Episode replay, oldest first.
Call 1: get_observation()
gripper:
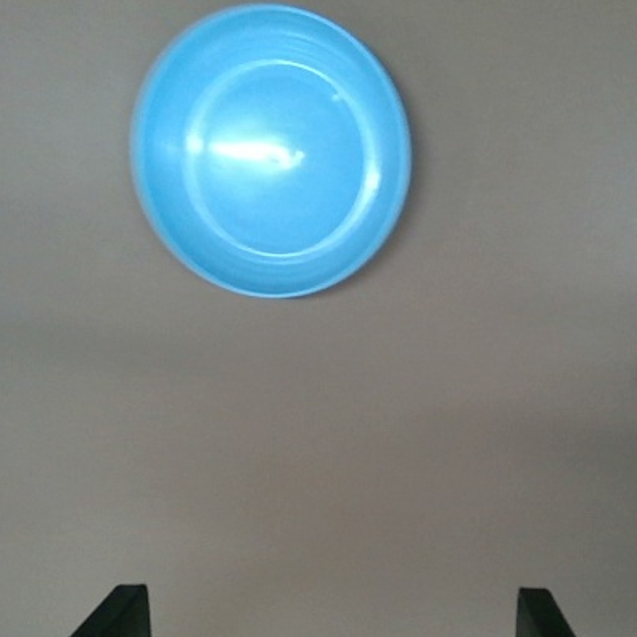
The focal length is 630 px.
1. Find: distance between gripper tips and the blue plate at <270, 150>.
38.8 cm
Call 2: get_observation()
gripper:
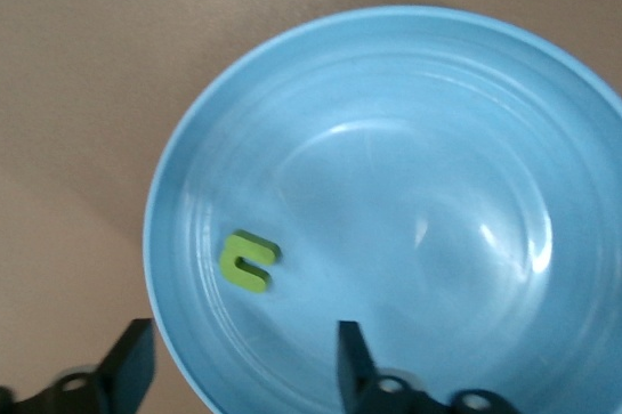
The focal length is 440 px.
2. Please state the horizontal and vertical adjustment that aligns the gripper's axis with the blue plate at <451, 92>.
right: 7.9 cm and up: 9.8 cm
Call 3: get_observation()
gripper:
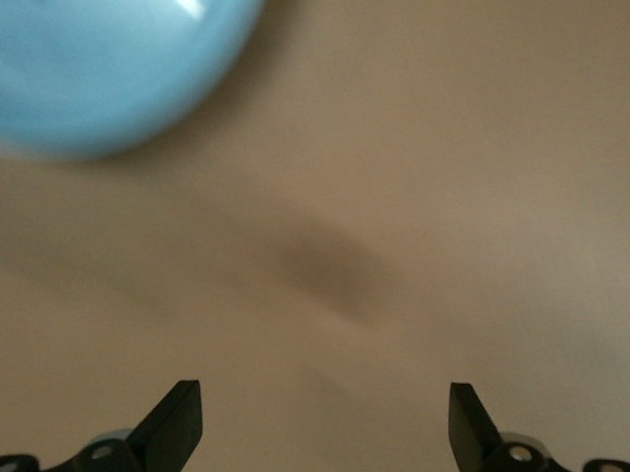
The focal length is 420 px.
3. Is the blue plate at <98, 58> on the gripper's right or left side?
left
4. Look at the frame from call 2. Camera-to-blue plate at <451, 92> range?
16.9 cm
